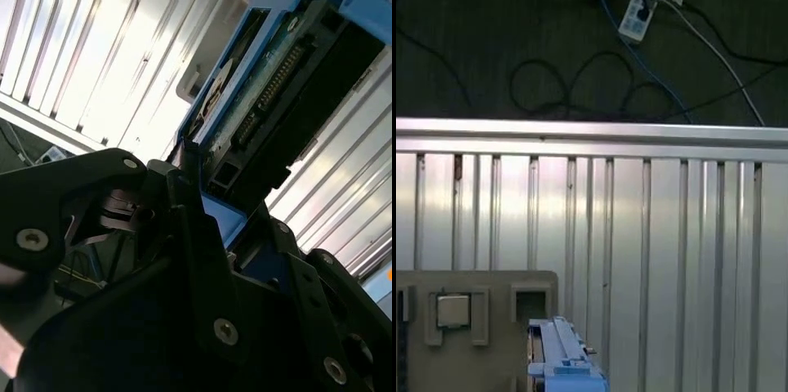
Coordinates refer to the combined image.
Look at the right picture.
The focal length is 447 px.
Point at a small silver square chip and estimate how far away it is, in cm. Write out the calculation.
Position in the image: (451, 309)
Edges: (453, 294), (453, 328)
Size in pixels = 328 - 294 = 34 px
True size ~ 3.4 cm
Depth = focal length * true size / size in pixels = 447 * 3.4 / 34 = 44.7 cm
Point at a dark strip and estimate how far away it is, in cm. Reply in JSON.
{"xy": [402, 364], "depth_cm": 45.1}
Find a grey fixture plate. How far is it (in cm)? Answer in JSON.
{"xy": [439, 353], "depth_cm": 45.9}
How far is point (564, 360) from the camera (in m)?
0.16
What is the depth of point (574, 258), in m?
0.47
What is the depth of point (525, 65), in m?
1.29
